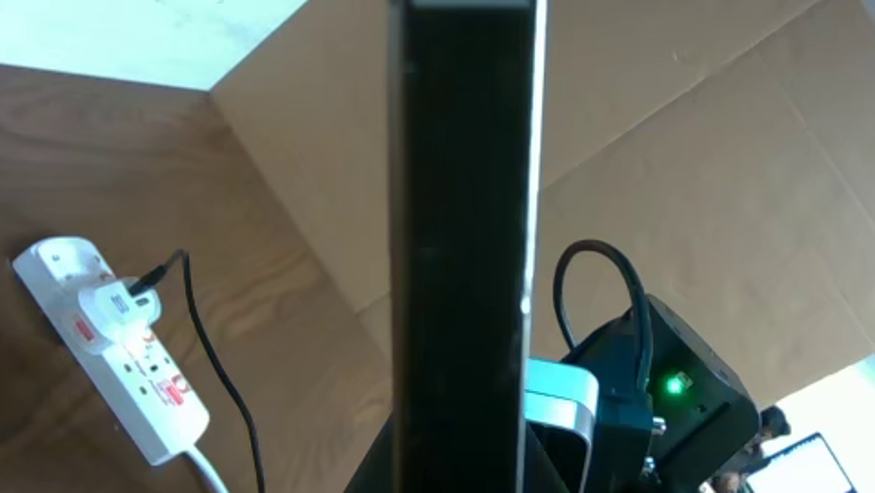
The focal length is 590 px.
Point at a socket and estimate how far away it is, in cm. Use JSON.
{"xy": [62, 270], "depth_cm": 46.7}
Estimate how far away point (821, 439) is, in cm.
268.3
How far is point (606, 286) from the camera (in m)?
0.798
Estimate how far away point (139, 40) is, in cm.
67.9
